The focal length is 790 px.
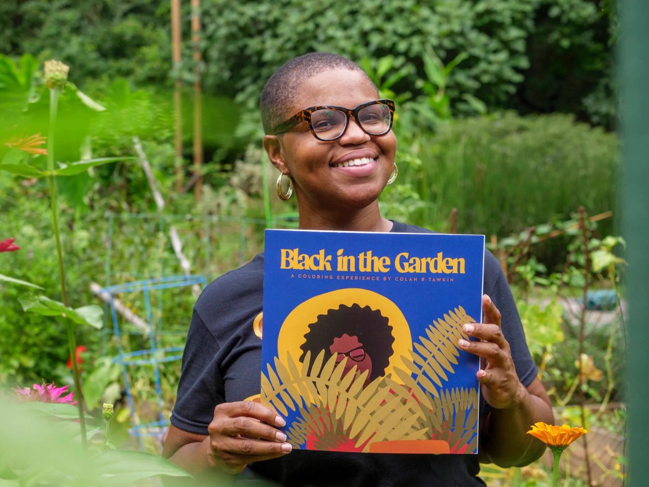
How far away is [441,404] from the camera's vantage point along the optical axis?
1105 mm

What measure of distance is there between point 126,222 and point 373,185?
2759 millimetres

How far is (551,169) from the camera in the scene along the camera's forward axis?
5.32 m

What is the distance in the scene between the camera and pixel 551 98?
931cm

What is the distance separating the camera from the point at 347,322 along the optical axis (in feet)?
3.63

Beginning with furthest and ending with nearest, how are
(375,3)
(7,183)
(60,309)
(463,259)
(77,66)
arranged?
(77,66) → (375,3) → (7,183) → (463,259) → (60,309)

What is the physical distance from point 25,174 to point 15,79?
5.76 feet

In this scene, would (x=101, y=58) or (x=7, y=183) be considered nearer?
(x=7, y=183)

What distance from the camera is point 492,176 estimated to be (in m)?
4.94

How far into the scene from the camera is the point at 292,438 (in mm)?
1130

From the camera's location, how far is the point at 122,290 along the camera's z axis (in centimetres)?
338

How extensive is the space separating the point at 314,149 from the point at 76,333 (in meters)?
2.59

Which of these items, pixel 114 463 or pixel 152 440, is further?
pixel 152 440

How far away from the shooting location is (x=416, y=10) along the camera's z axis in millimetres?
7476

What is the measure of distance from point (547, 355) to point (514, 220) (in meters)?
2.46

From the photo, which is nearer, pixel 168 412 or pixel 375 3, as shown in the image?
pixel 168 412

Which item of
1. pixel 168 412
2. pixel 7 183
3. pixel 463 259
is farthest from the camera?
pixel 168 412

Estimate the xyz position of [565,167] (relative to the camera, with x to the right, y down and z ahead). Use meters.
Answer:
(1.66, -0.52, 5.43)

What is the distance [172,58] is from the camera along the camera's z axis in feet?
27.9

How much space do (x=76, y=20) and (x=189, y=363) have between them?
9985 mm

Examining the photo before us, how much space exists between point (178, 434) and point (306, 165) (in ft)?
1.82

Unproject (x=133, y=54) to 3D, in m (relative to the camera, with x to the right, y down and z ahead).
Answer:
(-2.48, -2.44, 10.23)

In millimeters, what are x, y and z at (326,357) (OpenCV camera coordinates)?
(3, 158, 1094)
